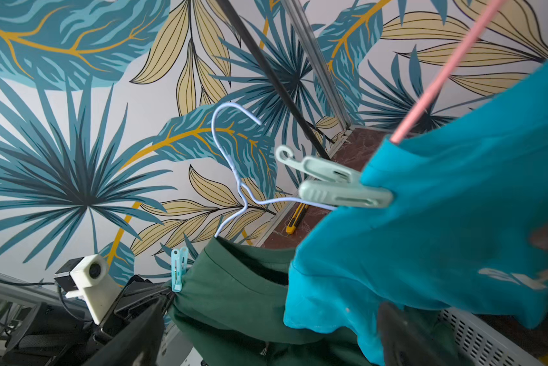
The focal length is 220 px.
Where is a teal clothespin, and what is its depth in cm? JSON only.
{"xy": [179, 254], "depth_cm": 30.2}
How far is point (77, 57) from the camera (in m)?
0.460
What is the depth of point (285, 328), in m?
0.294
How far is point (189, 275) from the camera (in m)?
0.295
